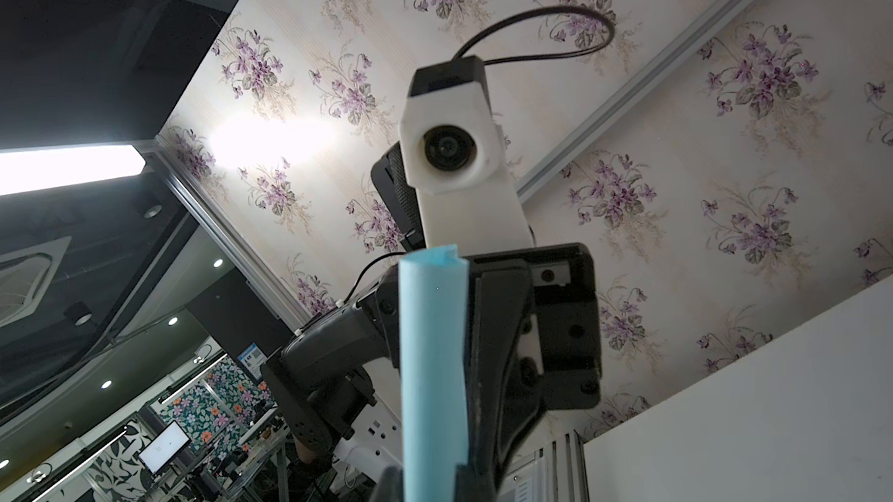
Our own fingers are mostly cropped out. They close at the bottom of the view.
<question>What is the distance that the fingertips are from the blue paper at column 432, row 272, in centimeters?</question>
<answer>The blue paper lies roughly 5.4 cm from the fingertips.</answer>
